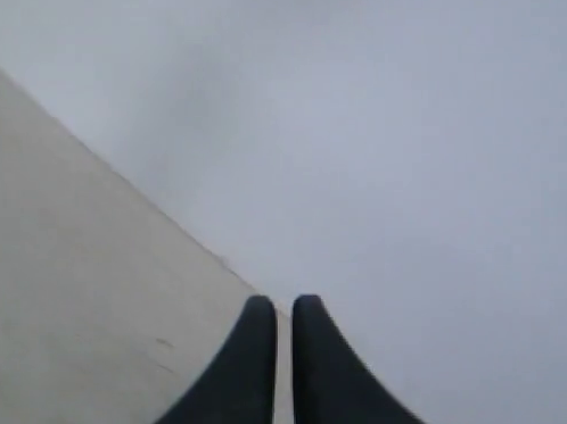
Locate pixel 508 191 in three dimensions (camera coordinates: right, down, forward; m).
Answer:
(0.184, -0.017, 0.458)

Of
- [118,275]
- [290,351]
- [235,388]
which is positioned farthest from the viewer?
[118,275]

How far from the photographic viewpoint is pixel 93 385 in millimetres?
469

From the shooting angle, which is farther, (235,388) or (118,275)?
(118,275)

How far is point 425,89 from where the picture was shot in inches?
17.36

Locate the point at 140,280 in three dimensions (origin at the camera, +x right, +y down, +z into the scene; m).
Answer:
(-0.141, 0.067, 0.560)

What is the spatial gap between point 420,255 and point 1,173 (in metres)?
0.411

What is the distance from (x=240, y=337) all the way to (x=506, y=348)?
1.637 ft

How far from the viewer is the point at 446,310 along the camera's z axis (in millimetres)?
540

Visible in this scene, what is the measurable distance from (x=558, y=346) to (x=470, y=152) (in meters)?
0.204

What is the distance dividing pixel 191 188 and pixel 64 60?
17.9 cm

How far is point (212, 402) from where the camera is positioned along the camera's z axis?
79 mm

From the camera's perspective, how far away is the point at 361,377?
0.085 m

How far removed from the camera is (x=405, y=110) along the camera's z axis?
455mm

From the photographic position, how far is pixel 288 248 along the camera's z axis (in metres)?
0.572

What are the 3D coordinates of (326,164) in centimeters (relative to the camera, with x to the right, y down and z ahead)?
(3.9, -4.3, 50.7)

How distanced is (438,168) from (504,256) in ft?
0.325

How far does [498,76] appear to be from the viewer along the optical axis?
0.415m

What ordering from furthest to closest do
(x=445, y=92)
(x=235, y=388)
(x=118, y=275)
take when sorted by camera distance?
(x=118, y=275)
(x=445, y=92)
(x=235, y=388)

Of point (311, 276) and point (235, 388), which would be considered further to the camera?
point (311, 276)

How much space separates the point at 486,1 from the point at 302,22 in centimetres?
14.2

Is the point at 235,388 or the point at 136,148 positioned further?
the point at 136,148

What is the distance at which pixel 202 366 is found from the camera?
532mm
